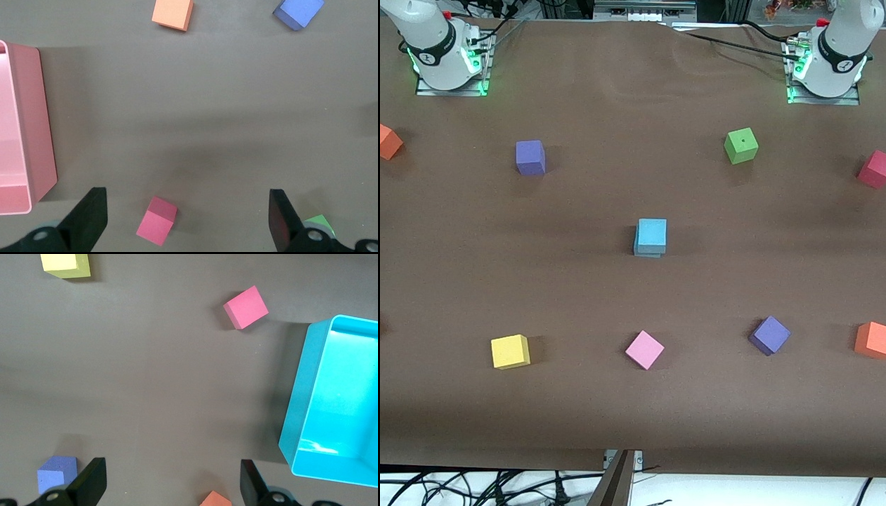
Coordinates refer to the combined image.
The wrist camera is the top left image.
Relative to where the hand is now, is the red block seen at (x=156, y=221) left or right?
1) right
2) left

2

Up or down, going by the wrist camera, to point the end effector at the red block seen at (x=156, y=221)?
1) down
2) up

1

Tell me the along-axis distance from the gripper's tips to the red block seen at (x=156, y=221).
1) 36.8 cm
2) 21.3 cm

1

